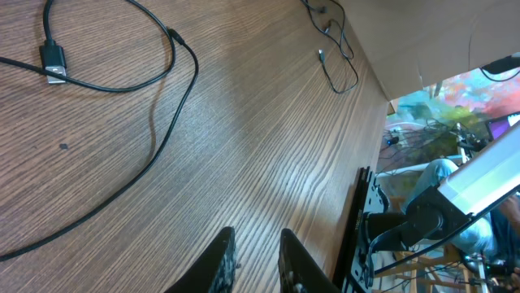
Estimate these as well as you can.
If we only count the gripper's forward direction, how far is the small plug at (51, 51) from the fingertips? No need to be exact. Close to 14 cm.
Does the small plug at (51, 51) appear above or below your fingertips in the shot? In the shot, the small plug at (51, 51) is above the fingertips.
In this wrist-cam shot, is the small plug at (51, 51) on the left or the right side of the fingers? left
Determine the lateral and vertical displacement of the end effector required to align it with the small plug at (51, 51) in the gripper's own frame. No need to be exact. Go 16 cm to the left and 5 cm up.
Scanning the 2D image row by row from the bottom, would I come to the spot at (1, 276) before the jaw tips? Yes.
